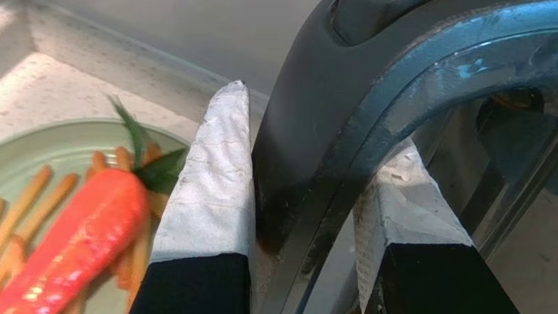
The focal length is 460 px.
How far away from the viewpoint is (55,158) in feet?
1.03

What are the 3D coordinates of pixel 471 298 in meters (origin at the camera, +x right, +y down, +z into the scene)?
(0.031, 0.023, 0.078)

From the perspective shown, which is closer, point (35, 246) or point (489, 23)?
point (489, 23)

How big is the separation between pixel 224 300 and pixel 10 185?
279mm

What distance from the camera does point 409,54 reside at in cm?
8.7

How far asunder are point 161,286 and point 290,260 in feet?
0.13

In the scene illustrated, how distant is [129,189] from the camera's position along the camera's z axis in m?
0.26

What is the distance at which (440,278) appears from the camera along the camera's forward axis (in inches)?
3.21

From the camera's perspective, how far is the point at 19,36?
1.167 ft

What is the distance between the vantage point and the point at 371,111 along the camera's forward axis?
0.09 meters

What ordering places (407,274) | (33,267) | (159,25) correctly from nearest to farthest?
(407,274) < (33,267) < (159,25)

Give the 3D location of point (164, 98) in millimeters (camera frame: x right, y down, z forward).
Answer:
(-91, -46, 360)

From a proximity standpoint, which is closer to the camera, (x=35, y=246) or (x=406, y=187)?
(x=406, y=187)

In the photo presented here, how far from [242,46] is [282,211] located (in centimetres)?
22.8

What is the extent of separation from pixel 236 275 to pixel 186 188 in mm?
25

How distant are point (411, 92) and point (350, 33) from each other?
2.1 centimetres

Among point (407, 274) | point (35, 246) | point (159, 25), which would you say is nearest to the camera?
point (407, 274)

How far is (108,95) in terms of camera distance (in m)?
0.37

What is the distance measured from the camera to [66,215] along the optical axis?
25.5cm

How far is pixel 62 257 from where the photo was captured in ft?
0.80

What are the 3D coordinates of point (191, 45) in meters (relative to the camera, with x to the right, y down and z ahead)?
(-0.064, -0.082, 0.332)

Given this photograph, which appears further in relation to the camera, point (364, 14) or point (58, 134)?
point (58, 134)

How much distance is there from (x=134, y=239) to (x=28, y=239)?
6.4 cm
